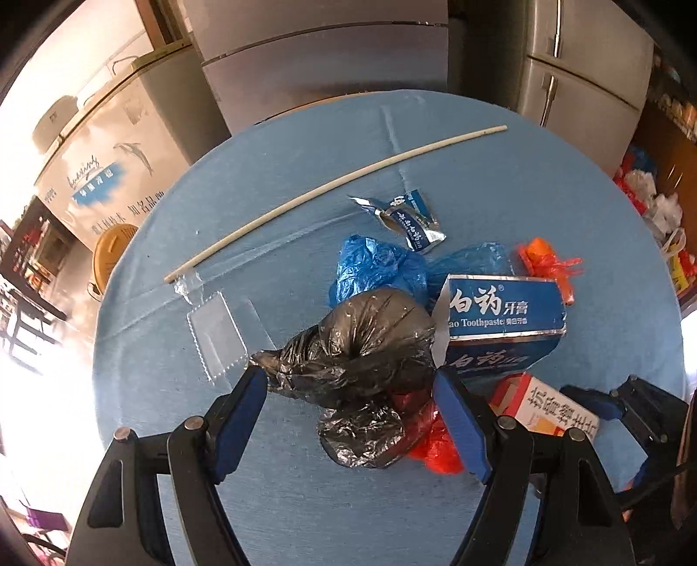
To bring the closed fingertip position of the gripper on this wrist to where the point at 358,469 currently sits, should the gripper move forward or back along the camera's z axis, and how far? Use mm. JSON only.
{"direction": "forward", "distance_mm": 39}

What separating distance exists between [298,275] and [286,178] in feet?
0.526

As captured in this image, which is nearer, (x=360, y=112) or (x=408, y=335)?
(x=408, y=335)

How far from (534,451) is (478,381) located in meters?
0.131

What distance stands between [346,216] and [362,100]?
338 millimetres

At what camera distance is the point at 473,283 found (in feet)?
0.487

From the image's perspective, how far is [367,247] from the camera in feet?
0.576

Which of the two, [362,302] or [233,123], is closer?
[362,302]

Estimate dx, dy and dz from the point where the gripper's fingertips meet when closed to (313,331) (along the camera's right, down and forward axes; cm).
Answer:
(-1.9, -1.7, 1.4)

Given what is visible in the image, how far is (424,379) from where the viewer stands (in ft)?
0.465

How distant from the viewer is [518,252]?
0.746 ft

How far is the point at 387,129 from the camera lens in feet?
1.156

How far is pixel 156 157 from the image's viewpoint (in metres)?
0.640

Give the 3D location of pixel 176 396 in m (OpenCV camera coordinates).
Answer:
(-0.170, 0.097, 0.211)

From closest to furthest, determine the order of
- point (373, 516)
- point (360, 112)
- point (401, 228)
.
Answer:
point (373, 516) < point (401, 228) < point (360, 112)

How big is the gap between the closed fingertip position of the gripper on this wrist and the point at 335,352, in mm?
10

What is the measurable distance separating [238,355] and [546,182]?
0.437 m

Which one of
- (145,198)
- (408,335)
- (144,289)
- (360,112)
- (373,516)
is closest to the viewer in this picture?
(408,335)

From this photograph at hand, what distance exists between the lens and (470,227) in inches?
9.72

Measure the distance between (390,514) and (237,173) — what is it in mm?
455

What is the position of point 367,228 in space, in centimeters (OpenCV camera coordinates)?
(2.0, -7.1, 26.3)

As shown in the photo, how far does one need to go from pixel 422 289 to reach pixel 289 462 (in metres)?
0.165

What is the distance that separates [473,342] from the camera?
0.453ft

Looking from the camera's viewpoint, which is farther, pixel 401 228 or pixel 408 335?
pixel 401 228

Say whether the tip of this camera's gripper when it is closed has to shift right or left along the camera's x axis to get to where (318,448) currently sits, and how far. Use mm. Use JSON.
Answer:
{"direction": "left", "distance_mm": 23}

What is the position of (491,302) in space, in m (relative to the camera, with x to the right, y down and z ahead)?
(0.086, 0.002, 0.144)

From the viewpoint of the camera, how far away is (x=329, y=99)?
444 mm
